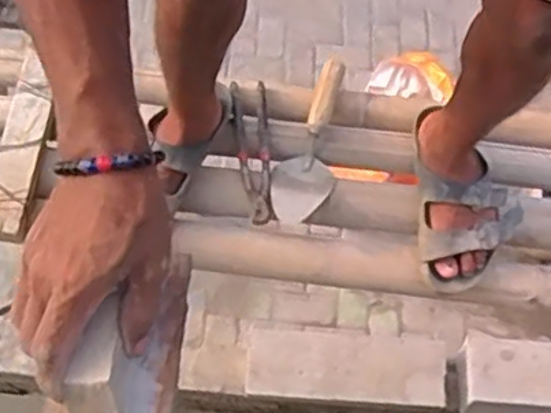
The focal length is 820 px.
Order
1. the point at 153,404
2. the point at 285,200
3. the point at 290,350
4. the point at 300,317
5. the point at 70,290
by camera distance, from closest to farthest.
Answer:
the point at 70,290 → the point at 153,404 → the point at 285,200 → the point at 290,350 → the point at 300,317

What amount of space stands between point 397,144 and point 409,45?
183.5 cm

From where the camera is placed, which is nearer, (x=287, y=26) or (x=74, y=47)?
(x=74, y=47)

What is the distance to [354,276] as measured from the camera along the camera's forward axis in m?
1.113

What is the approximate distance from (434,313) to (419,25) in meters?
1.013

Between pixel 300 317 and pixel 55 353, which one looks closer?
pixel 55 353

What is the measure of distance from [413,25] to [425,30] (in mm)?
49

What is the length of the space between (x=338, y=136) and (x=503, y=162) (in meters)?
0.241

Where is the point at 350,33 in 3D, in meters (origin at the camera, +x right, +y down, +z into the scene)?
(0.263, -0.605, 2.876)

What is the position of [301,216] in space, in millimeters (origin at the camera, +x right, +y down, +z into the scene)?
(34, 14, 1094)

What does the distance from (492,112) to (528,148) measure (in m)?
0.290

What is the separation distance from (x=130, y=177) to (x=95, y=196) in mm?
22

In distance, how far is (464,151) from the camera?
1.053 metres

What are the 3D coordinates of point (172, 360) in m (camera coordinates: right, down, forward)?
(-0.062, 0.093, 0.496)

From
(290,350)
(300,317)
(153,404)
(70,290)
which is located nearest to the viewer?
(70,290)

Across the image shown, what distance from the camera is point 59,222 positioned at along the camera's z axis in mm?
456

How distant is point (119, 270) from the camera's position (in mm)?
444

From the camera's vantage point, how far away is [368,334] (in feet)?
8.131

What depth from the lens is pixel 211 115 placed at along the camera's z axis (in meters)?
1.109

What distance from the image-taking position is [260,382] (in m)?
2.262

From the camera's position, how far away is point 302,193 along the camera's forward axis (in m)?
1.106

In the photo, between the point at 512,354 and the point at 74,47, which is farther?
the point at 512,354

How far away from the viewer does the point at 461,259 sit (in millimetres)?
1088
